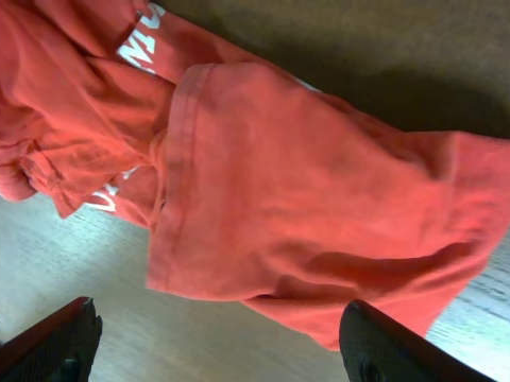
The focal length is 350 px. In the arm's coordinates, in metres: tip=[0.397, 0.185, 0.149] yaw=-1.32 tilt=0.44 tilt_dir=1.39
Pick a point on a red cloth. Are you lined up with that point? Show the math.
Red cloth: pixel (310, 208)
Where the gripper would land: (296, 208)
Error right in the image ≈ 0.008 m
Error up in the image ≈ 0.001 m
Image right, in the arm's axes = (cos(yaw), sin(yaw)) = (cos(-1.32), sin(-1.32)) = (0.248, -0.969)
Image up, in the arm's axes = (-sin(yaw), cos(yaw)) = (0.969, 0.248)
Move = error right * image right + error up * image up = 0.008 * (0.248, -0.969) + 0.001 * (0.969, 0.248) = (0.003, -0.008) m
Target = tip + move = (0.397, 0.185) + (0.003, -0.008) = (0.400, 0.177) m
Length of the move = sqrt(0.003^2 + (-0.008)^2) = 0.009 m
Lined up (within 0.02 m)? 0.009 < 0.02, so yes
